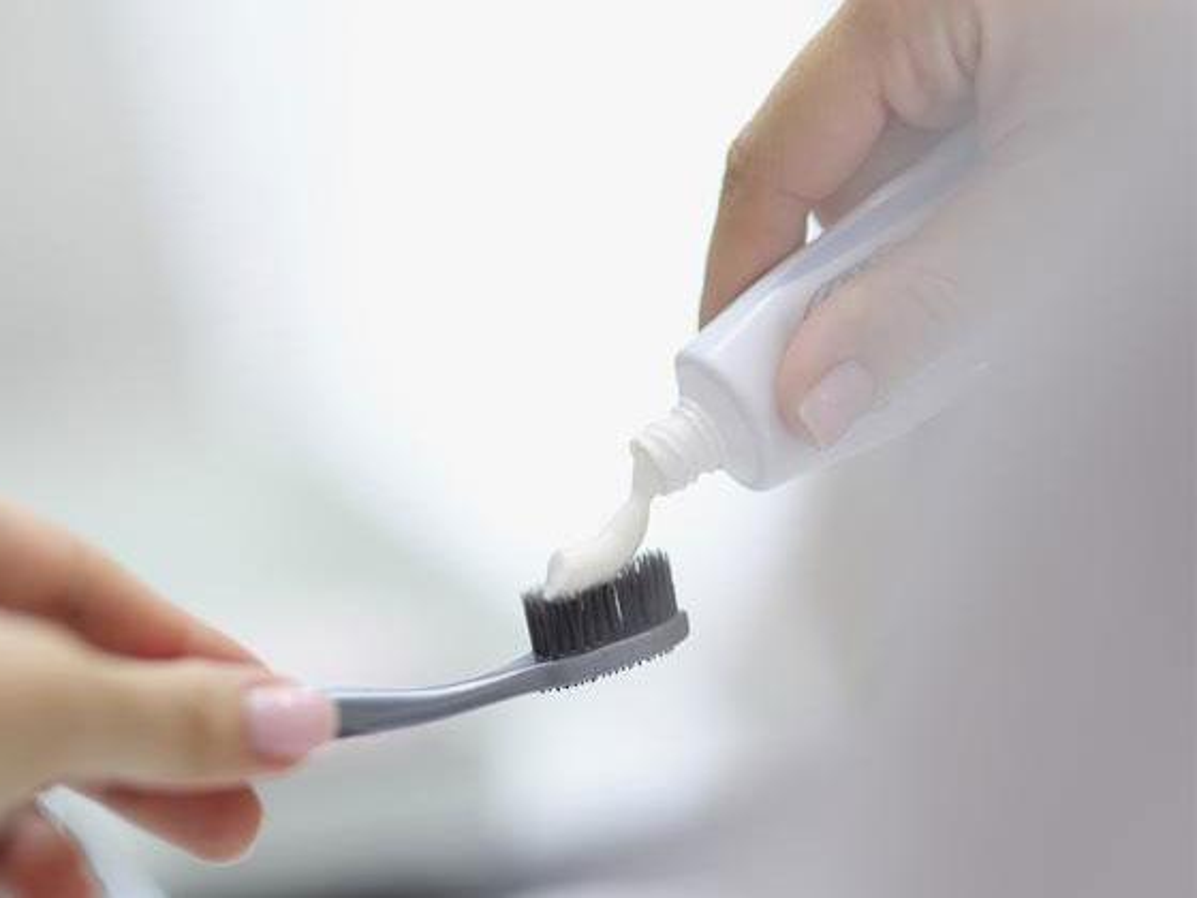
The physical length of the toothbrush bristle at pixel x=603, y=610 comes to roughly 3 cm.
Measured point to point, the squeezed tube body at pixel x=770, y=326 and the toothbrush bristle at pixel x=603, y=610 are 6 cm apart.
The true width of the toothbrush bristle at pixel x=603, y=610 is 1 cm.
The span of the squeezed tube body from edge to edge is 4 cm.
